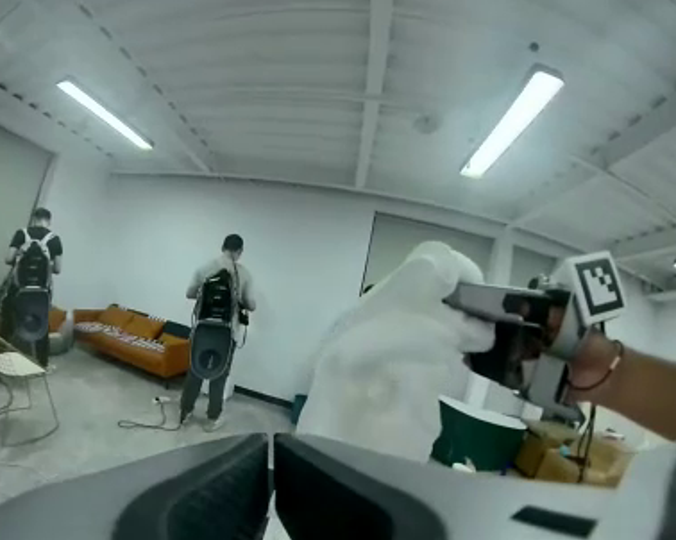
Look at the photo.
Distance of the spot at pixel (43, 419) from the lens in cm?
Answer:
Roughly 100 centimetres.
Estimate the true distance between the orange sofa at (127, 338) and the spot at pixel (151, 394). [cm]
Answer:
Roughly 88 centimetres.
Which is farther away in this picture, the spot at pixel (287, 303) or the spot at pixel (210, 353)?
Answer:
The spot at pixel (287, 303).
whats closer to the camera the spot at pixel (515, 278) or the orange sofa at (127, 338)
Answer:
The orange sofa at (127, 338).
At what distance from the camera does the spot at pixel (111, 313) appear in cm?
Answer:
Roughly 282 centimetres.
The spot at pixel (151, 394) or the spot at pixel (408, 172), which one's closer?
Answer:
The spot at pixel (151, 394).
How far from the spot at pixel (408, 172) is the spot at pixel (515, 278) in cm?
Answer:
Roughly 190 centimetres.
